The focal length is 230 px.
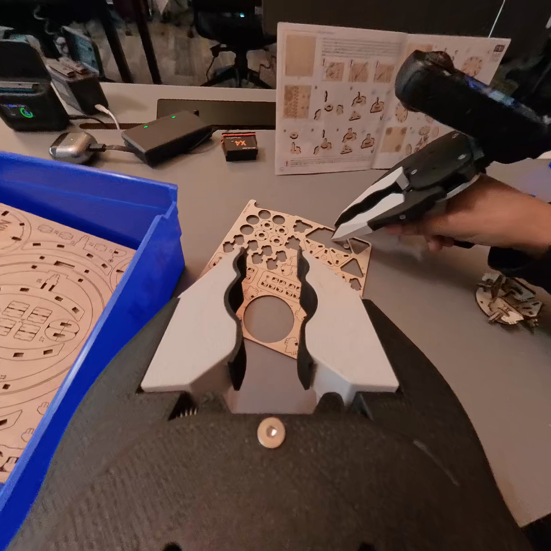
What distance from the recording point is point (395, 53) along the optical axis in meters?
0.31

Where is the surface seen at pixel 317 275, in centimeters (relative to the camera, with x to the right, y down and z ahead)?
(2.0, 0.0, 10.9)

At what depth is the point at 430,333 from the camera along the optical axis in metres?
0.26

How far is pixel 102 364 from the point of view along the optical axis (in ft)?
0.45

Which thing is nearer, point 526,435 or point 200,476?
point 200,476

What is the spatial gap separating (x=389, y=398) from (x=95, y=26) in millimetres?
3930

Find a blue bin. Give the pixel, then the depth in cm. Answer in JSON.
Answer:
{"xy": [119, 203], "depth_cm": 20.6}

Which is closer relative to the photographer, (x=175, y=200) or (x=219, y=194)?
(x=175, y=200)

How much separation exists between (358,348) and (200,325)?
0.05m

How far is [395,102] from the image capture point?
1.162ft

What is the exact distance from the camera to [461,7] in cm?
32.2

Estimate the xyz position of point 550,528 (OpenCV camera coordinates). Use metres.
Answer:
(0.218, 0.201, 0.183)

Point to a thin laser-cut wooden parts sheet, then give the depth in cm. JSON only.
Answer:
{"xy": [259, 286], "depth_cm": 26.4}

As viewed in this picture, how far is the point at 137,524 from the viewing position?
39mm

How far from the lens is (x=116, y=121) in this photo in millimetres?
394

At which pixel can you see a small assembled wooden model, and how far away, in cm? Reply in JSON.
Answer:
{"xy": [506, 301], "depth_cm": 27.8}

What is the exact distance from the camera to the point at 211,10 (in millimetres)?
1512

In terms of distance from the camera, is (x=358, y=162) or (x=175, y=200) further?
(x=358, y=162)

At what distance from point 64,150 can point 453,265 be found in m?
0.55

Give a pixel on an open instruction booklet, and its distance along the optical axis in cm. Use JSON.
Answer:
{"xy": [343, 98], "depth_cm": 33.2}

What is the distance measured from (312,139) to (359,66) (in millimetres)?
103
